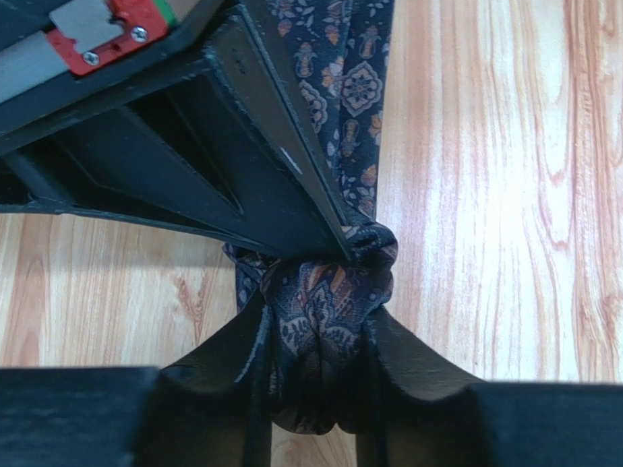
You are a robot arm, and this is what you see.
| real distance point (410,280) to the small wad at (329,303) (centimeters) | 4.5 |
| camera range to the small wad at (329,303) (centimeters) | 11.9 |
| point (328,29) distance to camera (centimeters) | 16.1 |
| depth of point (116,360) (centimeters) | 15.7 |
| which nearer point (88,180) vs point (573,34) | point (88,180) |
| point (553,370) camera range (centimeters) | 14.3 |
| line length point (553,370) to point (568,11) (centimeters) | 13.3 |
